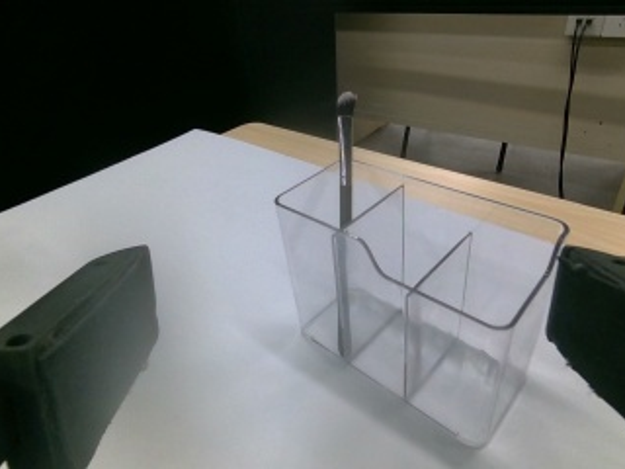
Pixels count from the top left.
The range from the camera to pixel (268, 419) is 9 in.
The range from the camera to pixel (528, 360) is 8 in.
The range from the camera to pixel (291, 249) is 9 in.
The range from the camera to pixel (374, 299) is 8 in.
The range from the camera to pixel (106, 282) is 3 in.
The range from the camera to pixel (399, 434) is 9 in.
